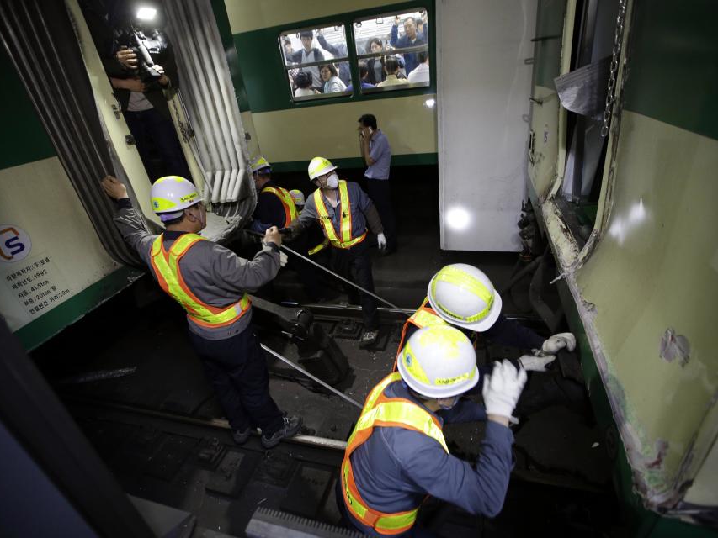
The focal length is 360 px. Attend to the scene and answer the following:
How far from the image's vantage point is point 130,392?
3.91 m

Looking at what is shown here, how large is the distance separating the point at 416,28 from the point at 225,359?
4911mm

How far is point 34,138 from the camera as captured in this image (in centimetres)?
256

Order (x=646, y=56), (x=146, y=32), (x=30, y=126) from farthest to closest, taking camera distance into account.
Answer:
(x=146, y=32), (x=30, y=126), (x=646, y=56)

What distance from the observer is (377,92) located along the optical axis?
5.55m

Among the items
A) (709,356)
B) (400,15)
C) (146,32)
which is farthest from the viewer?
(400,15)

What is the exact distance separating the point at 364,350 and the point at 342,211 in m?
1.50

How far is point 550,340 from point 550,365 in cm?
32

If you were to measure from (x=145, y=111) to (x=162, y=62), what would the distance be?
82cm

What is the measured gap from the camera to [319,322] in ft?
14.5

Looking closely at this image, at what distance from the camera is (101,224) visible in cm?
294

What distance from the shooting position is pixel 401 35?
5085mm

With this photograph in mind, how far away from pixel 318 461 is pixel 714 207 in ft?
9.20

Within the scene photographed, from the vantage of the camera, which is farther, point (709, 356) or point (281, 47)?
point (281, 47)

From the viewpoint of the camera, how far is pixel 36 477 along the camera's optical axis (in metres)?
0.65

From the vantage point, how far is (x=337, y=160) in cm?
623

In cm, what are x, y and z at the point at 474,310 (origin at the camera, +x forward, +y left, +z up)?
(217, -70, -25)

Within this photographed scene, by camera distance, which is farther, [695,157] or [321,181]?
[321,181]

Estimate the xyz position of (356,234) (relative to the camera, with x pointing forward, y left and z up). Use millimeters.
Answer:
(3829, 21, 359)

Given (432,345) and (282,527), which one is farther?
(432,345)

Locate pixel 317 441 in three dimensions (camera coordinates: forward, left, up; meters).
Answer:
(2.89, 0.33, -1.39)

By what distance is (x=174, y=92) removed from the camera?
3.75 meters

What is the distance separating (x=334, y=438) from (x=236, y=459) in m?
0.81
